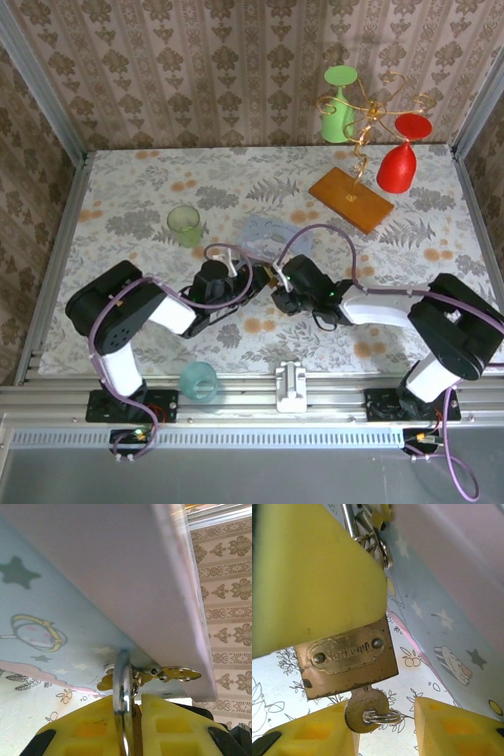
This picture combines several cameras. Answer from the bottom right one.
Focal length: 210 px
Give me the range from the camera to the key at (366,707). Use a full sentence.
The key at (366,707) lies at roughly 0.068 meters from the camera.
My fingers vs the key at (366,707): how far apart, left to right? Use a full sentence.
In the left-right direction, the key at (366,707) is displaced from the claw by 0.008 meters left.
